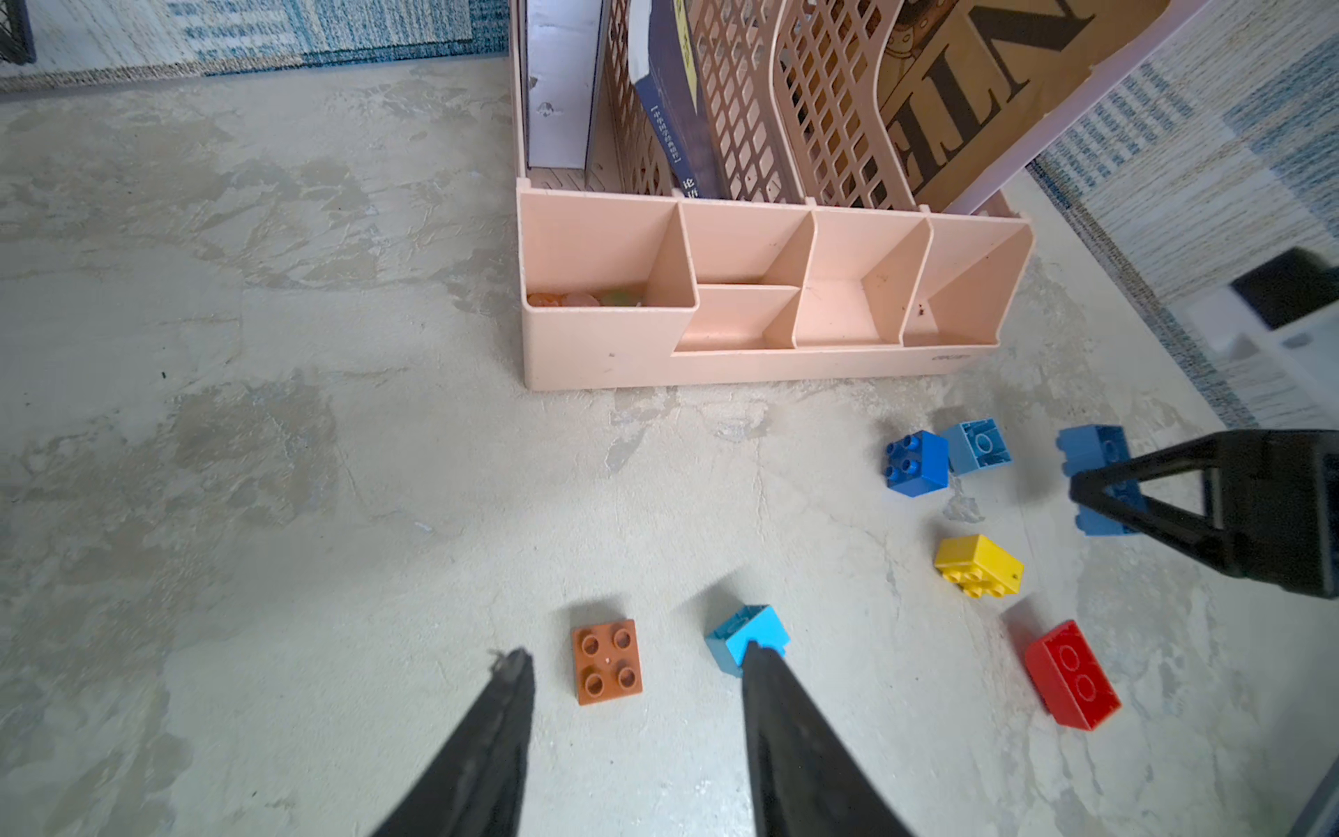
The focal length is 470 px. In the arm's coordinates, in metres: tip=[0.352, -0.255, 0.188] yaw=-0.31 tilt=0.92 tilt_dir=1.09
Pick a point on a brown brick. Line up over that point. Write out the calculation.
Brown brick: at (607, 662)
Spot straight below the gripper: (580, 652)
Gap right in the picture: about 0.013 m
Gap up in the picture: about -0.004 m
Picture right, in the arm's axes = (cos(yaw), sin(yaw)) = (cos(-0.31), sin(-0.31)) = (0.952, -0.305)
Picture up, in the arm's axes = (-sin(yaw), cos(yaw)) = (0.305, 0.952)
Move = gap right * picture right + gap up * picture up = 0.013 * (0.952, -0.305) + (-0.004) * (0.305, 0.952) = (0.011, -0.008) m
New position = tip + move = (0.352, -0.255) + (0.011, -0.008) = (0.363, -0.263) m
Length of the move = sqrt(0.011^2 + (-0.008)^2) = 0.014 m
Lined up already (within 0.02 m)? 0.014 < 0.02, so yes
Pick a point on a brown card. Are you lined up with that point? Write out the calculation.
Brown card: at (1000, 86)
Spot straight below the gripper: (580, 652)
Gap right in the picture: about 0.208 m
Gap up in the picture: about 0.271 m
Picture right, in the arm's axes = (cos(yaw), sin(yaw)) = (cos(-0.31), sin(-0.31)) = (0.952, -0.305)
Picture up, in the arm's axes = (-sin(yaw), cos(yaw)) = (0.305, 0.952)
Move = gap right * picture right + gap up * picture up = 0.208 * (0.952, -0.305) + 0.271 * (0.305, 0.952) = (0.281, 0.195) m
New position = tip + move = (0.352, -0.255) + (0.281, 0.195) = (0.633, -0.060) m
Length of the move = sqrt(0.281^2 + 0.195^2) = 0.342 m
Lined up (within 0.02 m)? 0.342 >= 0.02, so no
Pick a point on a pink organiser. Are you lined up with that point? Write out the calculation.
Pink organiser: at (724, 369)
Spot straight below the gripper: (580, 652)
Gap right in the picture: about 0.076 m
Gap up in the picture: about 0.145 m
Picture right, in the arm's axes = (cos(yaw), sin(yaw)) = (cos(-0.31), sin(-0.31)) = (0.952, -0.305)
Picture up, in the arm's axes = (-sin(yaw), cos(yaw)) = (0.305, 0.952)
Move = gap right * picture right + gap up * picture up = 0.076 * (0.952, -0.305) + 0.145 * (0.305, 0.952) = (0.117, 0.115) m
New position = tip + move = (0.352, -0.255) + (0.117, 0.115) = (0.469, -0.140) m
Length of the move = sqrt(0.117^2 + 0.115^2) = 0.164 m
Lined up (within 0.02 m)? 0.164 >= 0.02, so no
